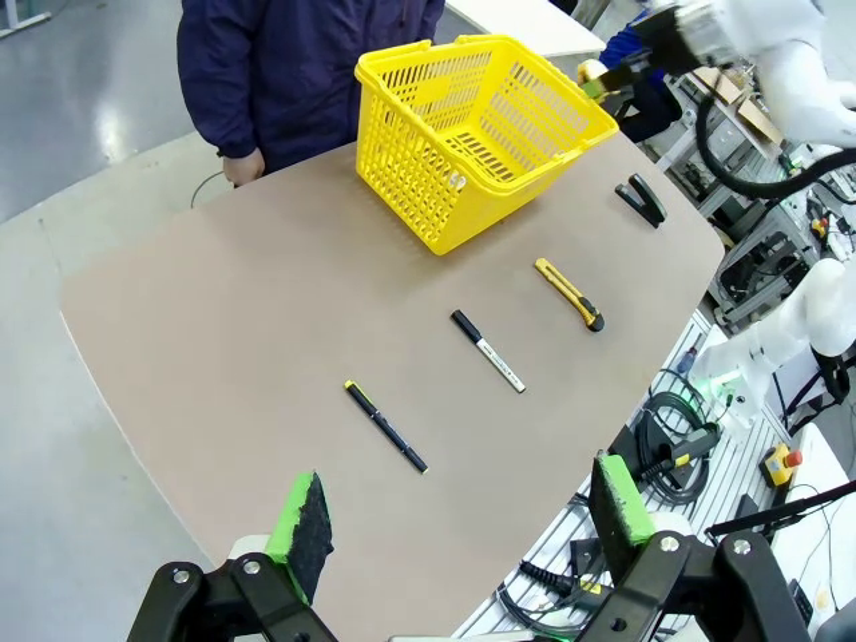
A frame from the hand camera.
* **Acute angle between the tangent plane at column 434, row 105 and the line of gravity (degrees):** 6°
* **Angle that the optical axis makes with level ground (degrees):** 55°
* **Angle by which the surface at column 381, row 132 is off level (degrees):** 82°
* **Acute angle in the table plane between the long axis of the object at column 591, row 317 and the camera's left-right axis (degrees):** 49°
